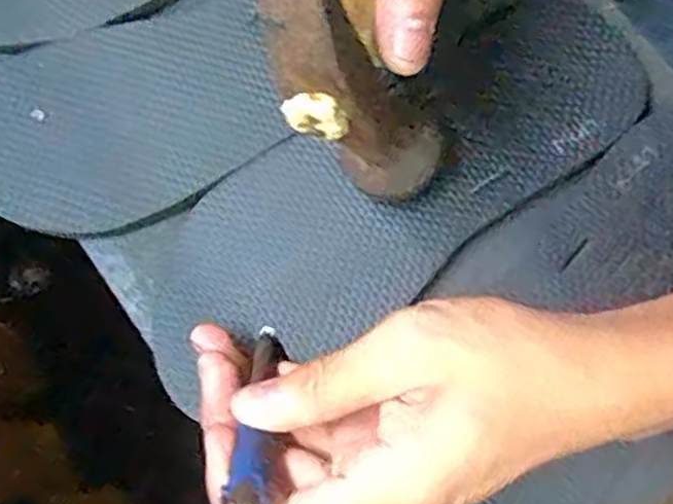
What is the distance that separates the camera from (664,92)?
343mm

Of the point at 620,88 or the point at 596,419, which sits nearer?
the point at 596,419

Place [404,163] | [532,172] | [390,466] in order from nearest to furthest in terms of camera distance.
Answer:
[390,466] → [404,163] → [532,172]

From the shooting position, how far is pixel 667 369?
25.0cm

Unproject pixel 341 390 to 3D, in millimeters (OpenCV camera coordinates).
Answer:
(2, 46, 253)

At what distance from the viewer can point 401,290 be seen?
323 mm

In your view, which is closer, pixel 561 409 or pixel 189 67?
pixel 561 409

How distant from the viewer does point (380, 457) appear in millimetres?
234

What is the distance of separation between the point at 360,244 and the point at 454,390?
0.10 meters

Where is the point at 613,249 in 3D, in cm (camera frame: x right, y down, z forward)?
(11.7, -0.1, 32.2)

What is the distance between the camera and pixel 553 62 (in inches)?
13.68

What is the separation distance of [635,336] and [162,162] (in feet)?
0.70

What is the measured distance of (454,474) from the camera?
0.23 meters

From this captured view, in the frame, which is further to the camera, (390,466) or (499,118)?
(499,118)

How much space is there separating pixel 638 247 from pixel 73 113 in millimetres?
259

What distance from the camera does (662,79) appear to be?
1.132 feet

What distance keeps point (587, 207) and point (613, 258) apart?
0.082ft

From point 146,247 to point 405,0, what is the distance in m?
0.17

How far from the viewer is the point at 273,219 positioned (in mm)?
335

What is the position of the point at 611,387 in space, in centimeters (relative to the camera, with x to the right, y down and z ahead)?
(9.1, 4.5, 25.1)

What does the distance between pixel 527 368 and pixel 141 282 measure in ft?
0.58

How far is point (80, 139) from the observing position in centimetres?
35.2

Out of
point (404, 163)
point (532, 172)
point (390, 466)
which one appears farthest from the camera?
point (532, 172)
